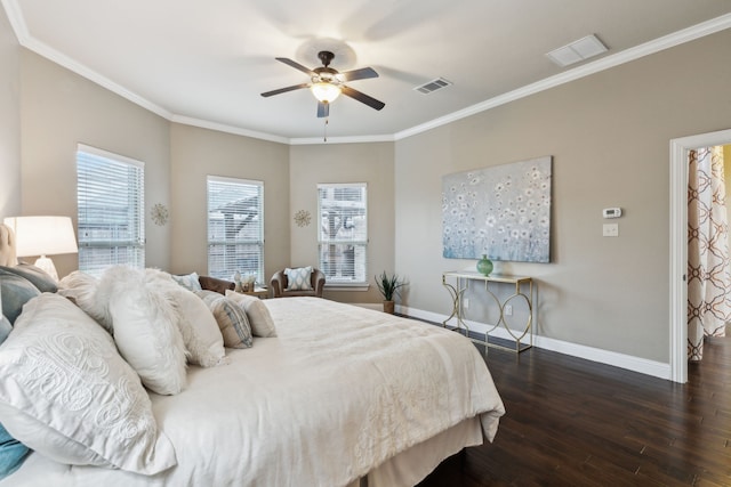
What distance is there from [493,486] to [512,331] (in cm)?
263

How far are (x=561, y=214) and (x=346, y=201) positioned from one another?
321 centimetres

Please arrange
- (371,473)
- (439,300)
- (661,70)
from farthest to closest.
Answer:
(439,300) → (661,70) → (371,473)

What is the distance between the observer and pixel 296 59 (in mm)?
3207

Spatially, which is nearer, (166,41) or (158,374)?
(158,374)

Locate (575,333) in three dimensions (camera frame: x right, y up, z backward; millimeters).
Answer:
(2208, -951, -3584)

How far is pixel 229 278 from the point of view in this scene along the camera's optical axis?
5.23 meters

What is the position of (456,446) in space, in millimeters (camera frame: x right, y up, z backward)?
(489, -1095, -1832)

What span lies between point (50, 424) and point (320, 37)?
9.79 ft

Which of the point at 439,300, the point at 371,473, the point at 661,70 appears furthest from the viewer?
the point at 439,300

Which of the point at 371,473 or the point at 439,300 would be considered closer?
the point at 371,473

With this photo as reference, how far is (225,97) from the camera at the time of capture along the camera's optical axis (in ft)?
13.4

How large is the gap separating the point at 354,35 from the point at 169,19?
1.44 metres

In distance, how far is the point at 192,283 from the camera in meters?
4.10

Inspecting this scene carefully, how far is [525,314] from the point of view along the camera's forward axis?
399 cm

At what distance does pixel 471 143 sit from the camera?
4535 millimetres

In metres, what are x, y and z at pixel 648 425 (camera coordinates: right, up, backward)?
(1.88, -1.22, -2.27)

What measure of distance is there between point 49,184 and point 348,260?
12.5 ft

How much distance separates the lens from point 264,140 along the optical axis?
5527 millimetres

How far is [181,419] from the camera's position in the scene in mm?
1118

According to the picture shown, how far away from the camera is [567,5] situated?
248 centimetres

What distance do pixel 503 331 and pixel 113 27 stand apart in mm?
4916

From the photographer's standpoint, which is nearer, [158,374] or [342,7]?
[158,374]
